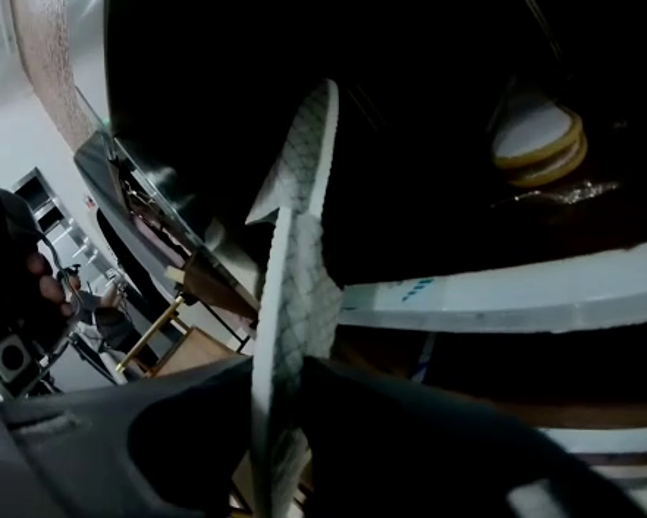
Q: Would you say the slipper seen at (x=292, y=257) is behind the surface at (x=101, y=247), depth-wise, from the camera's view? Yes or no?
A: no
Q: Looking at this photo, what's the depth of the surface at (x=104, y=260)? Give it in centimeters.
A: 194.8 cm
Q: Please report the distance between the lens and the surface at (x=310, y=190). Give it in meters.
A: 0.102 m
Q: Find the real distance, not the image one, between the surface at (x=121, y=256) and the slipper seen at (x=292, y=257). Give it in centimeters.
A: 107.4 cm
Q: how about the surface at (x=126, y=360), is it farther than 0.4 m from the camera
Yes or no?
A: yes
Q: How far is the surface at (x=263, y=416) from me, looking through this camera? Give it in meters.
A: 0.081 m
